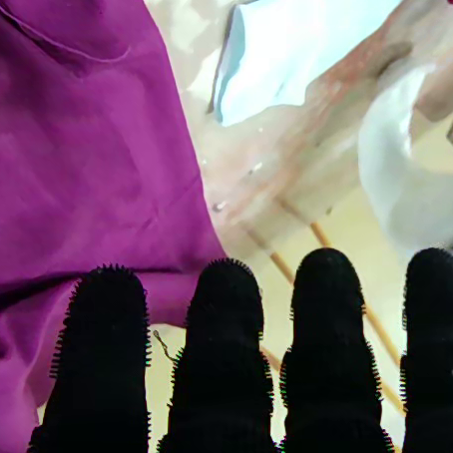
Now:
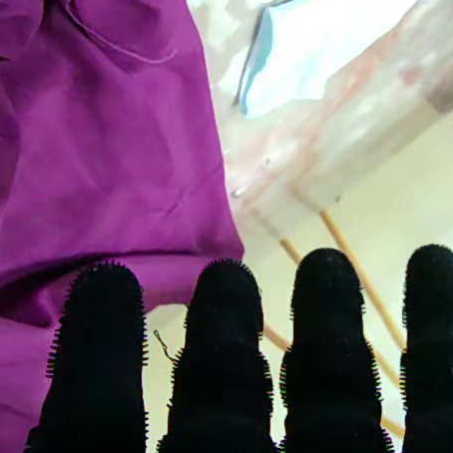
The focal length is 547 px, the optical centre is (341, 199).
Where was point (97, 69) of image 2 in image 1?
[39, 70]
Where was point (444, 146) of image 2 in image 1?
[437, 155]
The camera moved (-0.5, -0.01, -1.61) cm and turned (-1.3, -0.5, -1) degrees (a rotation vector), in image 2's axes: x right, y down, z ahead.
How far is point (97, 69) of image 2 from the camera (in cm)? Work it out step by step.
Match in image 1: (39, 70)
Lens distortion: small
Corrected for the turn = (39, 70) rotated by (1.3, 0.5, 1) degrees = (46, 52)
Shift in x = 46 − 97 = -51 px
Pixels from centre = 46 − 341 = -295 px
Depth = (focal length × move right − pixels from centre × move ahead) / shift = (547 × (-0.5) − (-295) × (-1.61)) / (-51) = (-273.5 − 474.95) / (-51) = -748.45 / (-51) = 14.7 cm
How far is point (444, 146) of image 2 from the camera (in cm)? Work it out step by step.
Match in image 1: (437, 155)
Lens distortion: small
Corrected for the turn = (437, 155) rotated by (1.3, 0.5, 1) degrees = (443, 144)
Shift in y = 144 − 146 = -2 px, too small to triangulate
Estimated depth ≈ 76.4 cm
